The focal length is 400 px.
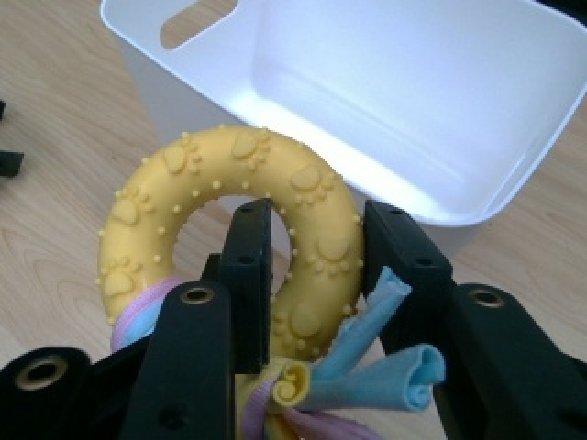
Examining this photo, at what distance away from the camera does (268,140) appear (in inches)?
4.29

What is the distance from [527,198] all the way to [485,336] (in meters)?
0.33

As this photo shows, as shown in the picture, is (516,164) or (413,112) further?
(413,112)

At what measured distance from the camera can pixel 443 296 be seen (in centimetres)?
7.6

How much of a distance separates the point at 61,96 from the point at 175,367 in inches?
17.42

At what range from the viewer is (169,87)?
22.1 centimetres

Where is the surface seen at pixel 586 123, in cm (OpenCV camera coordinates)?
(28.3, -9.3, 38.8)

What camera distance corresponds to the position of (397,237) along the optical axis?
87 mm

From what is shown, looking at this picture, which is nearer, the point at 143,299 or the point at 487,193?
the point at 143,299

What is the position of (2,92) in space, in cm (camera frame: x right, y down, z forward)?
(-30.5, -13.4, 40.8)

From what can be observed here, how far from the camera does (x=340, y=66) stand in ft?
1.19

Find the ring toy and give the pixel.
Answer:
(232,220)

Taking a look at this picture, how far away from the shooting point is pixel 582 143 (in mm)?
375

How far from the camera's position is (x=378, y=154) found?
14.17 inches

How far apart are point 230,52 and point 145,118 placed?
0.11 metres

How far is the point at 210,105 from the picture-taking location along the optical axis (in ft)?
0.66

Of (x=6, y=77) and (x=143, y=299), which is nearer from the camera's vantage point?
(x=143, y=299)

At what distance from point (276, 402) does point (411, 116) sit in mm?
318
